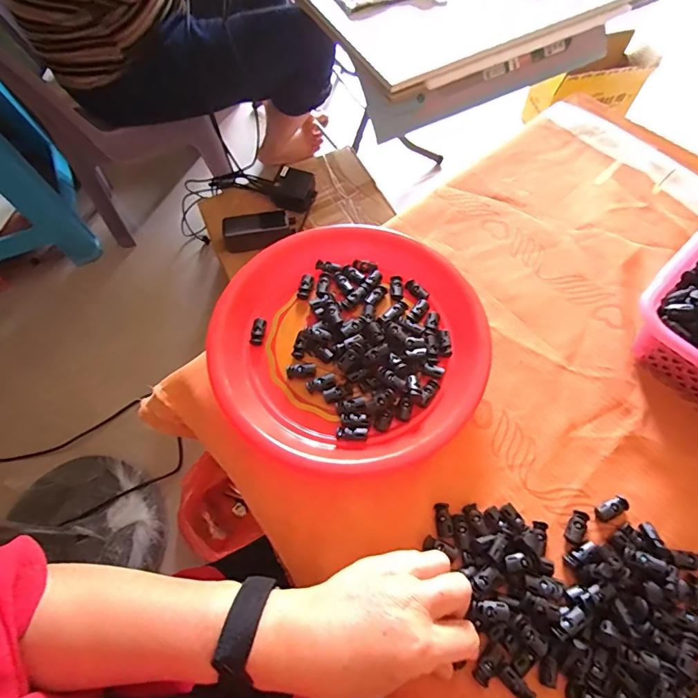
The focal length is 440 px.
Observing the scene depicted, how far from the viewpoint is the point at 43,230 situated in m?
1.051

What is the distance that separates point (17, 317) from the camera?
1.117m

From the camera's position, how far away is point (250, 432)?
0.379m

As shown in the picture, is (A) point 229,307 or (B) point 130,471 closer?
(A) point 229,307

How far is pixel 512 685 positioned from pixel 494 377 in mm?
246

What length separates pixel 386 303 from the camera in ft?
1.481

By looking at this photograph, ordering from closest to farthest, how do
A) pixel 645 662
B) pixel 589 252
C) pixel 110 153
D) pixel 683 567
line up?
1. pixel 645 662
2. pixel 683 567
3. pixel 589 252
4. pixel 110 153

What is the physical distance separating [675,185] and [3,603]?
2.488 ft

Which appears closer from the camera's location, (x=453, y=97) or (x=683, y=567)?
(x=683, y=567)

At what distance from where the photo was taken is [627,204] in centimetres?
52.9

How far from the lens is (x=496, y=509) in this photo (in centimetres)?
37.3

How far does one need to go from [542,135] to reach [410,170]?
0.652 meters

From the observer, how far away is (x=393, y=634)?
277 millimetres

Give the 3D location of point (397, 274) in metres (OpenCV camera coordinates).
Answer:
(0.051, -0.078, 0.465)

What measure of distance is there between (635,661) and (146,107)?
110.3 cm

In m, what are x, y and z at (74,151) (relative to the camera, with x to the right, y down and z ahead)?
(-0.659, -0.476, 1.063)

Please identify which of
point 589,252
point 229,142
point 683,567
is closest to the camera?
point 683,567

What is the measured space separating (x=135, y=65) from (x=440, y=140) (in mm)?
746

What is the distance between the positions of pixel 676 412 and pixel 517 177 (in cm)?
32.5

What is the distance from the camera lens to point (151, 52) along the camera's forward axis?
2.596ft

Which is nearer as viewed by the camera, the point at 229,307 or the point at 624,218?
the point at 229,307

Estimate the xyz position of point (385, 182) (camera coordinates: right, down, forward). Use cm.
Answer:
(9.7, -44.4, 118.0)

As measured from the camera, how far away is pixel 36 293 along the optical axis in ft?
3.686
